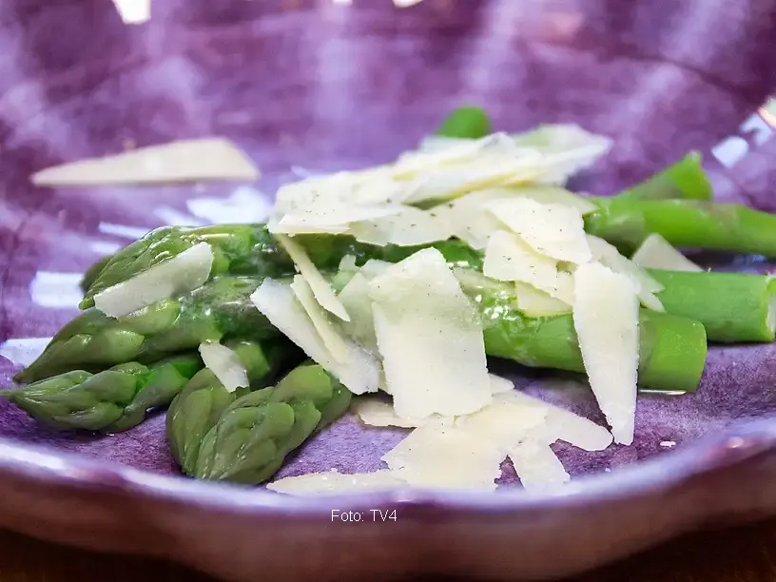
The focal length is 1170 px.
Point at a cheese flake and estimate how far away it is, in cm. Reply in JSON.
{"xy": [610, 342], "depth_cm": 20.6}
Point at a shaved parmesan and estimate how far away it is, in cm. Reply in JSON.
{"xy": [156, 164], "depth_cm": 29.0}
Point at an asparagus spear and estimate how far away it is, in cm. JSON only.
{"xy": [153, 329], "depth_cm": 20.9}
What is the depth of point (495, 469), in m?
0.190
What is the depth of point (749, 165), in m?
0.272
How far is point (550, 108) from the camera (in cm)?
30.6
